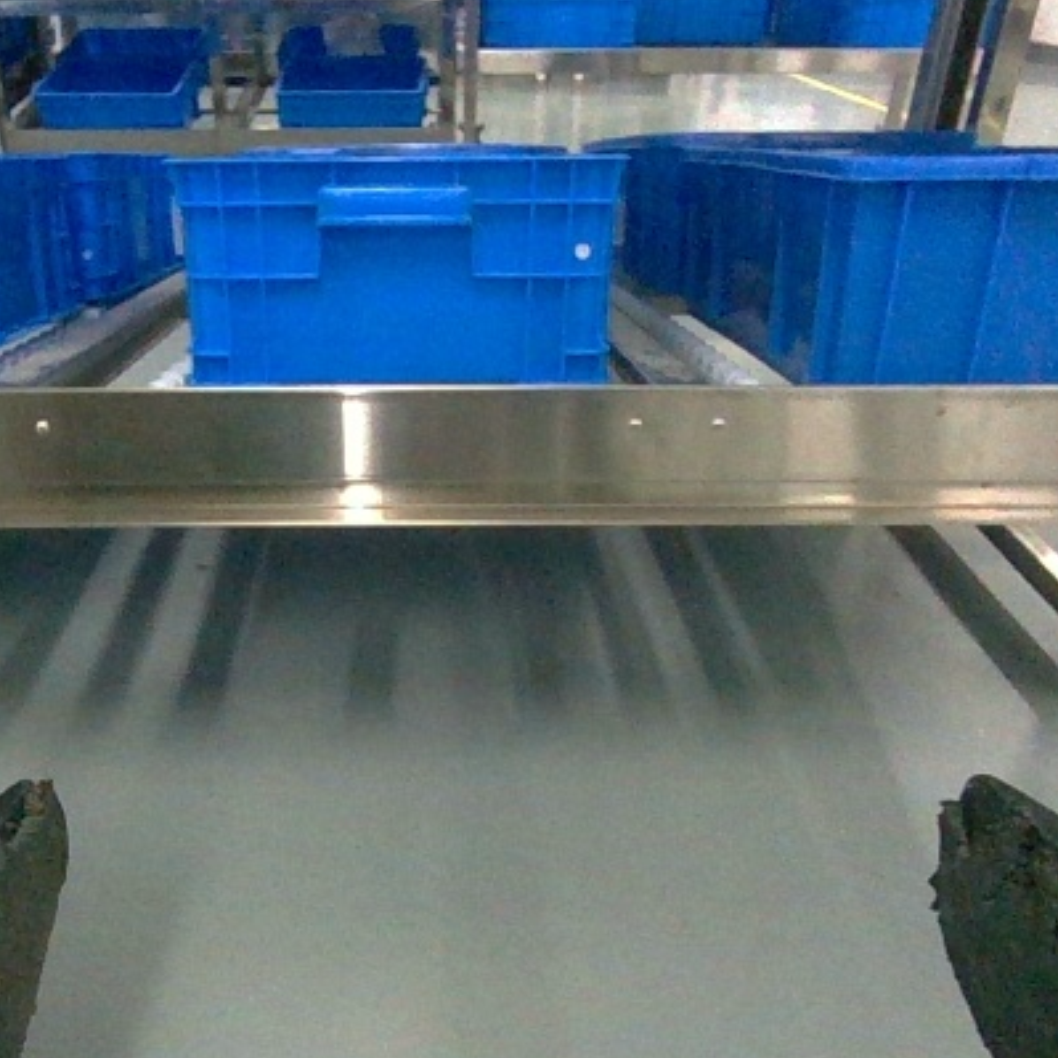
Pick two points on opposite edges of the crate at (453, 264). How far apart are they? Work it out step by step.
Actual size ~ 29.5 cm
Opposite edges: (187, 266), (611, 263)
Apparent size = sqrt((611 - 187)**2 + (266 - 263)**2) = 424 px
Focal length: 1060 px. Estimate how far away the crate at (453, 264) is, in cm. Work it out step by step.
Depth = focal length * actual size / apparent size = 1060 * 29.5 / 424 = 73.8 cm
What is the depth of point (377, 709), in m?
1.006
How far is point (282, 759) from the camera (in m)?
0.950
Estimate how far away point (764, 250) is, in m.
0.870
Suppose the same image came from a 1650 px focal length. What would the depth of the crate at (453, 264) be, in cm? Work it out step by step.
Depth = focal length * actual size / apparent size = 1650 * 29.5 / 424 = 114.8 cm
